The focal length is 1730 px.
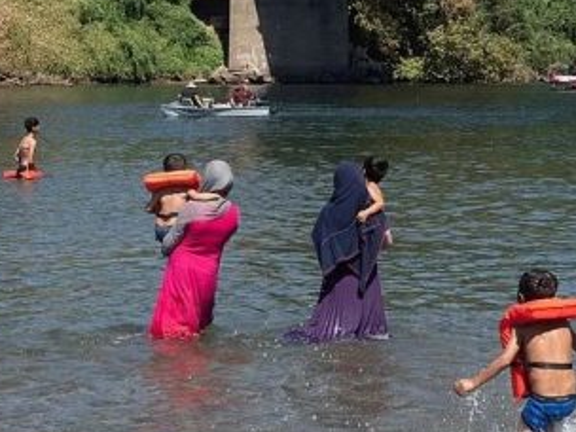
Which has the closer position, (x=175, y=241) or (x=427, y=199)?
(x=175, y=241)

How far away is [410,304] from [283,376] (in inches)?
185

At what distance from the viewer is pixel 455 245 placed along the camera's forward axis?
27.0 meters

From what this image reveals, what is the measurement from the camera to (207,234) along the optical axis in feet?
56.3

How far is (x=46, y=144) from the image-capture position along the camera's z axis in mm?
50135

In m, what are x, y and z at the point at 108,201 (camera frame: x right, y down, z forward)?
(-3.47, -0.28, 33.79)

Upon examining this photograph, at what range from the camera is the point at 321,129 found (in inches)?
2319

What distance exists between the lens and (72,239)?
27690 millimetres

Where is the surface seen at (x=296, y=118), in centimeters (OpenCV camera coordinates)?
(33, -377, 6697)

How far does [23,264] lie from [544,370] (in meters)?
13.5

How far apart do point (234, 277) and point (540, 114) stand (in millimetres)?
48285

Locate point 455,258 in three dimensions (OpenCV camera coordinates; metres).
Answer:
(2.46, 0.63, 25.32)

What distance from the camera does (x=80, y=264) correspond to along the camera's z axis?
971 inches

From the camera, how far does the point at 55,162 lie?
43910 mm

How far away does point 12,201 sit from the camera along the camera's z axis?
33686 millimetres

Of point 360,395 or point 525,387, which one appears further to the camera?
point 360,395

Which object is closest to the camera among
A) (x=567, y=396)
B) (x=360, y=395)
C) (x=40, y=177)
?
(x=567, y=396)

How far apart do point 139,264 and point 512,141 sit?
29.9m

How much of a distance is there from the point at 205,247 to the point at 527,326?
5.65 meters

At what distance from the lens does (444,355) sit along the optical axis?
1773 centimetres

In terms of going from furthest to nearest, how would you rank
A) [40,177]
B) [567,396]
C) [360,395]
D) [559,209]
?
[40,177]
[559,209]
[360,395]
[567,396]

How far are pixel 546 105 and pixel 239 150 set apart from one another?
3289 centimetres

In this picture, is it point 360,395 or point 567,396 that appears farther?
point 360,395
